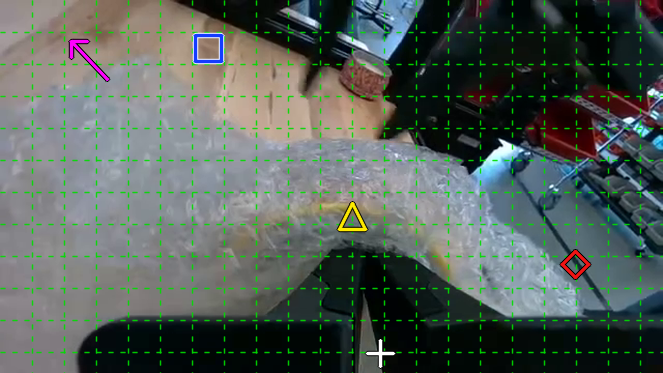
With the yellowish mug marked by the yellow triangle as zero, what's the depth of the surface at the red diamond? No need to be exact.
Roughly 182 centimeters farther from the camera.
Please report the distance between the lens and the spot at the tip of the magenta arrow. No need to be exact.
About 25 centimeters.
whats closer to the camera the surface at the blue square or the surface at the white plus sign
The surface at the white plus sign sits closer.
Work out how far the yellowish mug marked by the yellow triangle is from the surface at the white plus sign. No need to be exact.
I'd say 4 centimeters.
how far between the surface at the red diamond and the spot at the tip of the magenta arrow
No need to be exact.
I'd say 236 centimeters.
